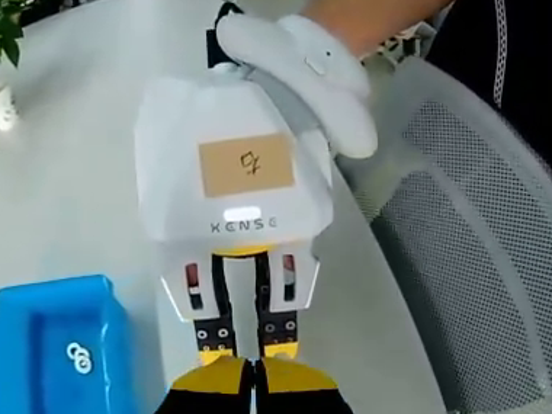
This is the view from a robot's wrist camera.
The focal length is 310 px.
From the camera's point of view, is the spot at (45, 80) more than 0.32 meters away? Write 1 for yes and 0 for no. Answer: 1
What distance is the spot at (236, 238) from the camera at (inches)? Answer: 3.5 inches
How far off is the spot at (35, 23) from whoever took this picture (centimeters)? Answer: 96.4 centimeters
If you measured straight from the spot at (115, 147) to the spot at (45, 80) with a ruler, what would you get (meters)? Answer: 0.397 meters
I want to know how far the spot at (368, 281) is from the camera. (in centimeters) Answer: 27.2 centimeters
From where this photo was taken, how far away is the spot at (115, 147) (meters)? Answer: 0.363 meters
